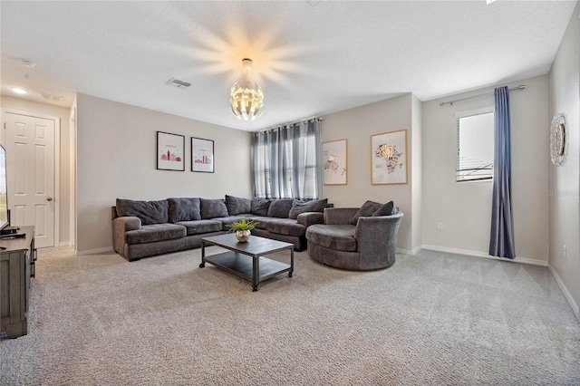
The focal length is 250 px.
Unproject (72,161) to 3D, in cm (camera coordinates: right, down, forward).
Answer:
(-396, -57, 455)

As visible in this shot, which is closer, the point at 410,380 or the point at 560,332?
the point at 410,380

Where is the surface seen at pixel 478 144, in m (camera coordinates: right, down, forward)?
(3.00, -0.77, 3.97)

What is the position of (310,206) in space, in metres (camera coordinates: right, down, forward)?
(0.40, 0.26, 4.91)

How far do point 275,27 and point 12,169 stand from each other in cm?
494

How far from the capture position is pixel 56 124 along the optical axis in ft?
15.2

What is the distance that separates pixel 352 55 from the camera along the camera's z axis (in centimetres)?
293

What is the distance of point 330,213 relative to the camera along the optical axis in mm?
4531

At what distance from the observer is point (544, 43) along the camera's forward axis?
106 inches

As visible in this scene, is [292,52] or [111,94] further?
[111,94]

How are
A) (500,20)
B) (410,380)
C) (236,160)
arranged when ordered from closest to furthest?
(410,380), (500,20), (236,160)

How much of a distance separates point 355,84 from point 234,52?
6.08ft

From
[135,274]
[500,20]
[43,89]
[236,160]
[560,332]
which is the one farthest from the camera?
[236,160]

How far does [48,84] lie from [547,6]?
6048 mm

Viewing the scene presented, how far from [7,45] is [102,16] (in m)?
1.43

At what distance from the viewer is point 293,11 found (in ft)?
7.20

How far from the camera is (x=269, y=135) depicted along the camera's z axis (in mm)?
6273

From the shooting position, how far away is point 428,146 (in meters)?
4.40

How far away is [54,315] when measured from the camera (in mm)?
2076

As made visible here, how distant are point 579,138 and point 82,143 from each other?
6.14 metres

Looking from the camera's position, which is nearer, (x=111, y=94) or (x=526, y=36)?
(x=526, y=36)

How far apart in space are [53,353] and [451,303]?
309cm

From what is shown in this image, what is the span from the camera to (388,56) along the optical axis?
2955 millimetres
